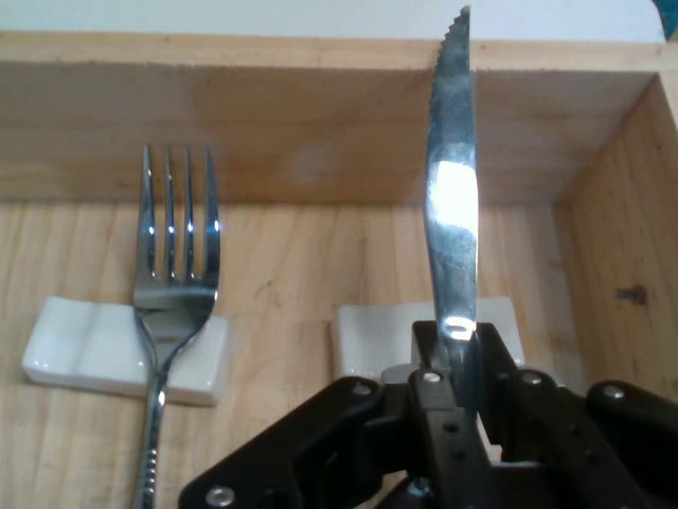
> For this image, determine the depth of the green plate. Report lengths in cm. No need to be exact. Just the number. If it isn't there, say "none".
none
> distance from camera to the fork (cm)? No need to be exact. Just the number. If it isn't there, say "none".
25
> What's the range from the camera to the knife (cm)? No need to be exact. Just the number. If it isn't there, say "none".
18
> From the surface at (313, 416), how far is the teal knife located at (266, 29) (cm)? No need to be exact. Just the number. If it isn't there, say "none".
none
